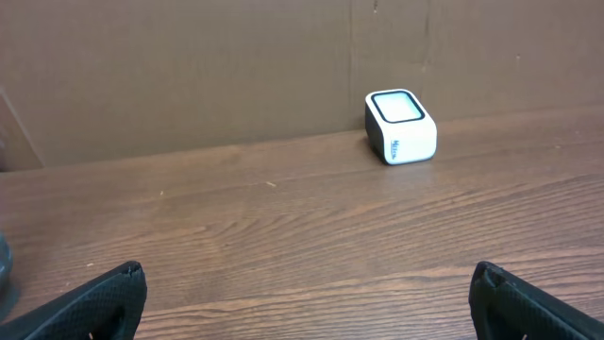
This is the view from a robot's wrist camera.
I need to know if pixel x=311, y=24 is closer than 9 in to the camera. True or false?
false
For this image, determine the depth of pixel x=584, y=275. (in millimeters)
290
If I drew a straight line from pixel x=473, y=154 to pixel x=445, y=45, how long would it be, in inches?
8.8
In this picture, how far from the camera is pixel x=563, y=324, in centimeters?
6.1
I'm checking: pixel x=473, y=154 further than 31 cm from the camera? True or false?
true
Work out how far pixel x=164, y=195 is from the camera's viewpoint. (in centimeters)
47.9
